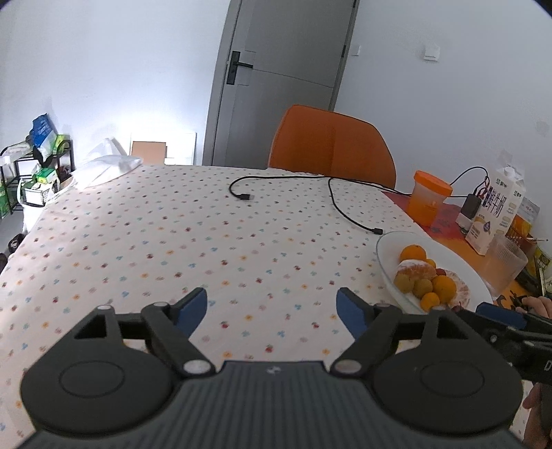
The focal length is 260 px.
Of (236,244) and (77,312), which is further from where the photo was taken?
(236,244)

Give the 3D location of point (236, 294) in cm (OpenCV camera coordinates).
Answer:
(-3.9, 6.6, 26.1)

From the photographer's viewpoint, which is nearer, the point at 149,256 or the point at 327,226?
the point at 149,256

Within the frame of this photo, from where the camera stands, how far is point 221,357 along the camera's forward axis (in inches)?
7.68

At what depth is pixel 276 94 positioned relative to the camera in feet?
5.236

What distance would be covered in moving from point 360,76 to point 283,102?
56.6 cm

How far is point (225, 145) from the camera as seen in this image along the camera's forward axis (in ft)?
5.602

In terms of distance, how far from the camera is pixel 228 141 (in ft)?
5.570

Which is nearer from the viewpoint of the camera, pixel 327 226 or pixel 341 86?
pixel 327 226

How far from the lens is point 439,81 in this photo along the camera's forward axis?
852 millimetres

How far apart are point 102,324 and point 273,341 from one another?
17.0cm

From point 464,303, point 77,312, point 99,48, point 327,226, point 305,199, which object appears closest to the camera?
point 77,312

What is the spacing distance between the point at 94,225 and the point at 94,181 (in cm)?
13.4

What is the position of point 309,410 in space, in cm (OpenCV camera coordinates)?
(0.8, 3.8, 4.5)

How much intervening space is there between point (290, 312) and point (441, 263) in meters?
0.284

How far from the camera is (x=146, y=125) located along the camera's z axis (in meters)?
1.474

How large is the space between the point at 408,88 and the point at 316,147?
2.483ft

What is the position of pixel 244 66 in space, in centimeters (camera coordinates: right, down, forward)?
(-18.9, -107.3, 142.9)

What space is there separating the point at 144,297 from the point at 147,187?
262 millimetres

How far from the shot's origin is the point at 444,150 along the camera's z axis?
0.902m

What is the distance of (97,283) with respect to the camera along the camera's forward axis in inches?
8.74

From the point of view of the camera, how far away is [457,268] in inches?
13.50

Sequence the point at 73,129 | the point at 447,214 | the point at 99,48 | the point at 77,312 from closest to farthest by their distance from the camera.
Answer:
the point at 77,312, the point at 447,214, the point at 99,48, the point at 73,129
